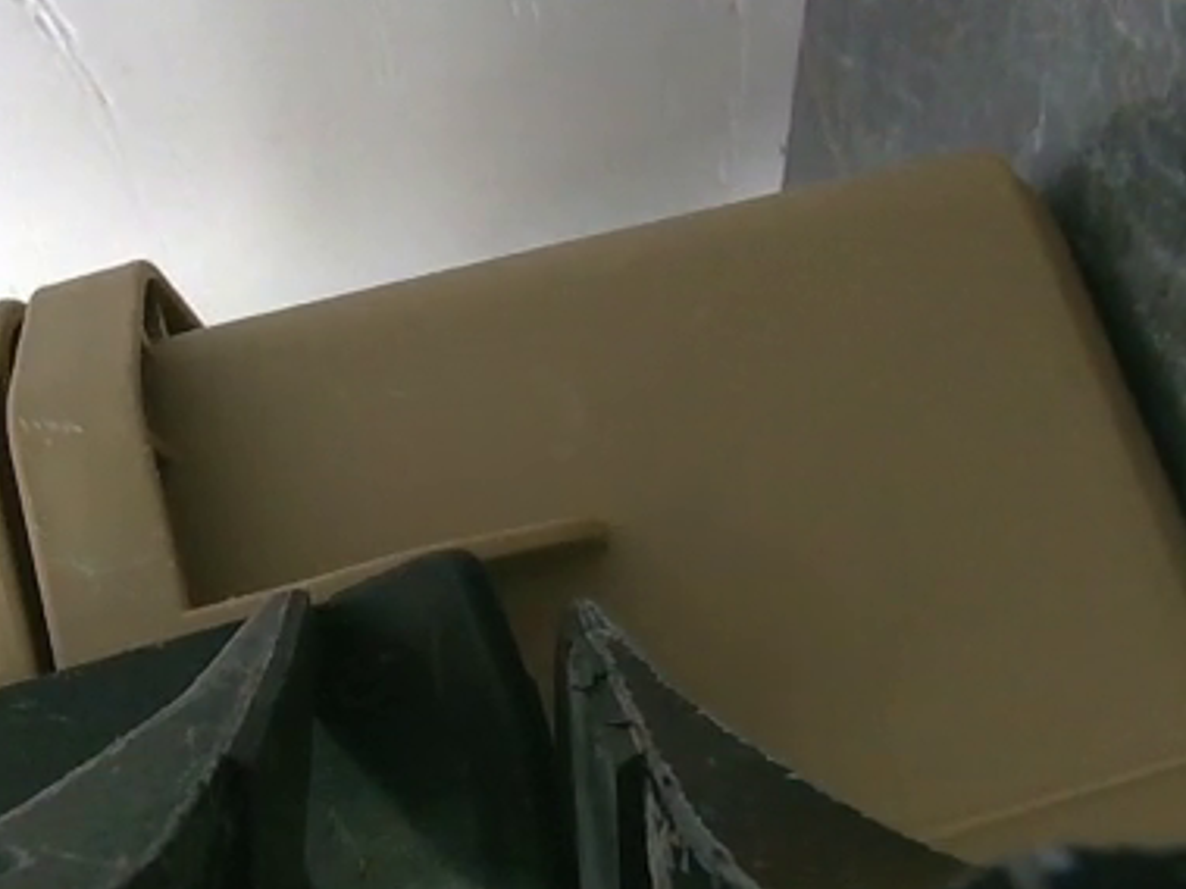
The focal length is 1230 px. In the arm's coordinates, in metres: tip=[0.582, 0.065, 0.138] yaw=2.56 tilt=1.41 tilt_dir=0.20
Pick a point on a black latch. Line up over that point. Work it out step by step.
Black latch: at (430, 824)
Where the gripper would land: (437, 628)
Offset right in the picture ≈ 0.020 m
Offset up in the picture ≈ 0.012 m (measured parallel to the ground, though from here the point appears below the landing spot)
Picture right, in the arm's axes = (cos(yaw), sin(yaw)) = (cos(2.56), sin(2.56)) = (-0.836, 0.549)
Picture up, in the arm's axes = (-sin(yaw), cos(yaw)) = (-0.549, -0.836)
Move = offset right × picture right + offset up × picture up = 0.020 × (-0.836, 0.549) + 0.012 × (-0.549, -0.836) = (-0.023, 0.001) m
Target = tip + move = (0.582, 0.065) + (-0.023, 0.001) = (0.559, 0.066) m
Distance to move = √((-0.023)² + 0.001²) = 0.023 m
Lined up to begin with (within 0.02 m)? 0.023 ≥ 0.02, so no
